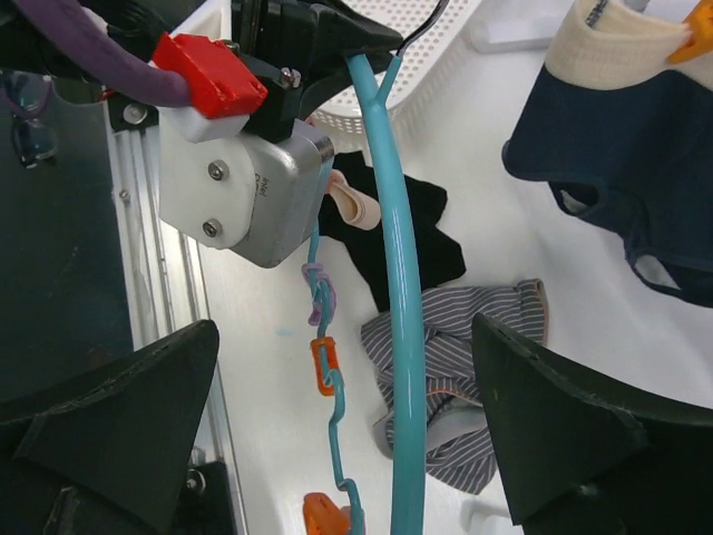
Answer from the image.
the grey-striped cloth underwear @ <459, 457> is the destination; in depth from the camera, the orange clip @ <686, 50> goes farther
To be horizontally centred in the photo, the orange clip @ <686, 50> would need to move left.
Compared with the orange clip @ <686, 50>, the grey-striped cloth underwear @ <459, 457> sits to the left in the photo.
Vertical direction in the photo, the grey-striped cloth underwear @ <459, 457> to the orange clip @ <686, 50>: up.
